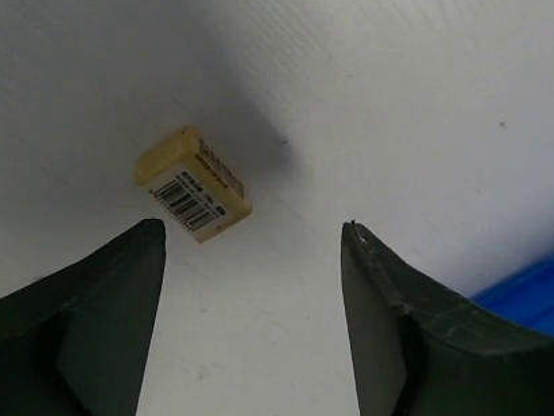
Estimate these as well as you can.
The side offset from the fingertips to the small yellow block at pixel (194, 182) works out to 0.017m left.
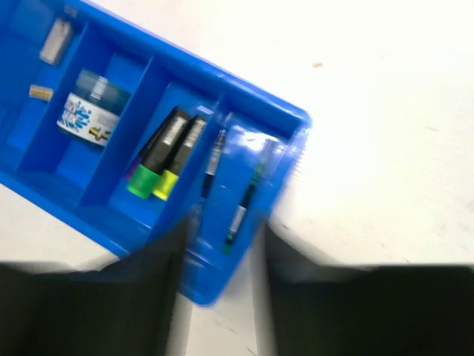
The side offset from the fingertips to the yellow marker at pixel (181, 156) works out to 0.059m left.
